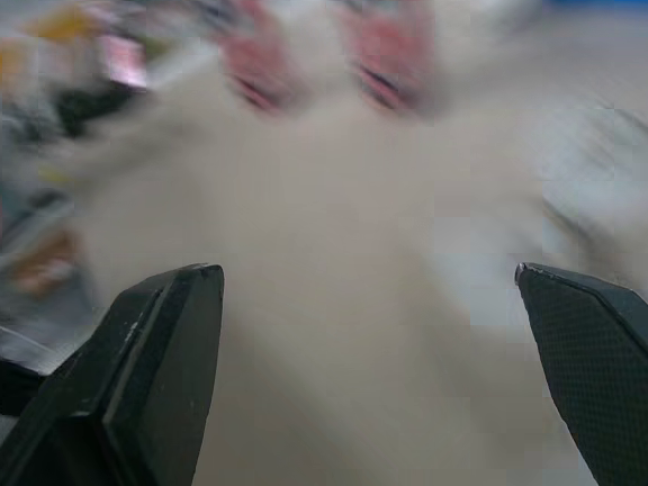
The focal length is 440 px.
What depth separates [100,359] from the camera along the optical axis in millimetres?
61

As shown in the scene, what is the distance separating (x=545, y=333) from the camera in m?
0.091

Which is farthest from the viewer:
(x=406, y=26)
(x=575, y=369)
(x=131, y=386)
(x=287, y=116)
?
(x=287, y=116)

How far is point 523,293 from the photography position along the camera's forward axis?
100 millimetres

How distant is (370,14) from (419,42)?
0.147ft

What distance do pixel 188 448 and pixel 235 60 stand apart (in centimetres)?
43.9

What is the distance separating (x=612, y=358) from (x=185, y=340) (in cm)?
6.9

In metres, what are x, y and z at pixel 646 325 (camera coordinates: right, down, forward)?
(0.050, 0.013, 0.067)

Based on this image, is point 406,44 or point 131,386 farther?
point 406,44

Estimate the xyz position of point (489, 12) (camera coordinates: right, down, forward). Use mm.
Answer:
(170, -236, 442)

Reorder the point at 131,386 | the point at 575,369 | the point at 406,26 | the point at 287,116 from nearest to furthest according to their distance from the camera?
the point at 131,386, the point at 575,369, the point at 406,26, the point at 287,116

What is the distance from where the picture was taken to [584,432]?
0.251 ft

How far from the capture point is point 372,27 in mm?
336

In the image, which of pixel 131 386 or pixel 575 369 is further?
pixel 575 369

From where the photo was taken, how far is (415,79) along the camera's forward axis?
0.361 m

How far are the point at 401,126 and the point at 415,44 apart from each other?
0.067 meters

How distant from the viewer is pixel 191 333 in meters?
0.075

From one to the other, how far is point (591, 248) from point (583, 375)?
18.0cm

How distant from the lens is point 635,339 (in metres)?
0.065

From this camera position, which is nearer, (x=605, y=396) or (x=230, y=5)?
(x=605, y=396)

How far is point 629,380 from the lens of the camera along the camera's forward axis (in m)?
0.065

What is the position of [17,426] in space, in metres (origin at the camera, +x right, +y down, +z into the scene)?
(-0.039, 0.023, 0.055)
